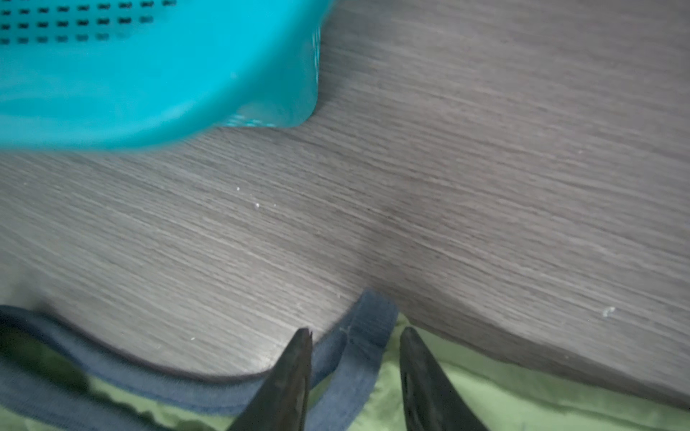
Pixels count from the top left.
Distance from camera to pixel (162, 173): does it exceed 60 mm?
Yes

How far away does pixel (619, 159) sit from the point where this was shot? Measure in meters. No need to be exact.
0.11 m

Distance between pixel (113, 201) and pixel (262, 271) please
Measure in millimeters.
104 mm

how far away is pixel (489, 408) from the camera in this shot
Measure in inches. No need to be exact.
5 in

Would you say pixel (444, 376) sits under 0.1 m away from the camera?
Yes

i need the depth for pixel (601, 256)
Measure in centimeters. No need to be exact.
11 cm

